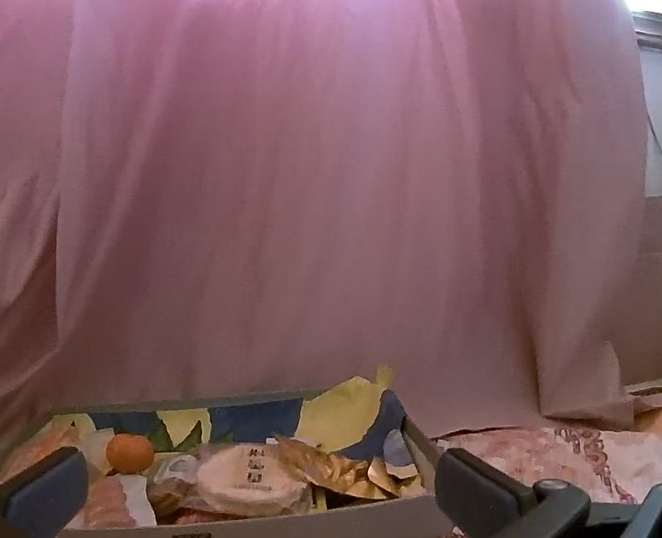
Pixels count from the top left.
The camera's distance to the point at (641,54) is greater than its distance to the point at (60,408) by 8.9 in.
The point at (80,113) is at a depth of 19.1 in.
Measured from the camera, the point at (568,307) is 24.9 in away.
